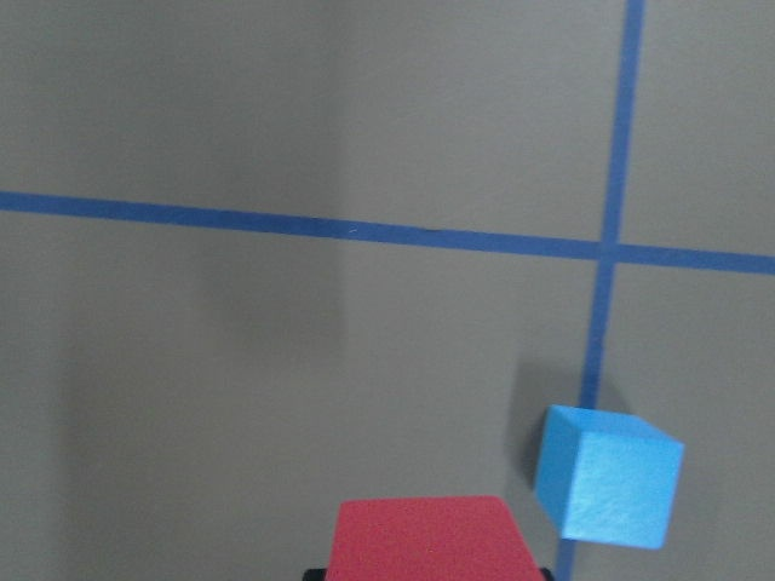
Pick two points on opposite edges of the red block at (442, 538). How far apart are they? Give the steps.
Physical size ≈ 4.8 cm
Edges: (334, 538), (522, 538)
Apparent size = 522 - 334 = 188 px
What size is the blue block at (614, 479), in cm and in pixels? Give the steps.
Physical size ≈ 6.4 cm
Edges: (539, 467), (674, 489)
Apparent size = √((674 - 539)² + (489 - 467)²) = 137 px
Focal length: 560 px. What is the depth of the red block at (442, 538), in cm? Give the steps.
Depth = focal length · physical size / apparent size = 560 · 4.8 / 188 = 14.3 cm
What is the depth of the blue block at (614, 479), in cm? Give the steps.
Depth = focal length · physical size / apparent size = 560 · 6.4 / 137 = 26.2 cm
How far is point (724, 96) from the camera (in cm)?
29.7
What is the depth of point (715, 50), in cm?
29.5
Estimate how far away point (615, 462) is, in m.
0.258
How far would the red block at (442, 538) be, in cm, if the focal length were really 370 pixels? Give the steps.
Depth = focal length · physical size / apparent size = 370 · 4.8 / 188 = 9.4 cm
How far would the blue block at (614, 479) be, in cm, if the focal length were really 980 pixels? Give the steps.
Depth = focal length · physical size / apparent size = 980 · 6.4 / 137 = 45.8 cm
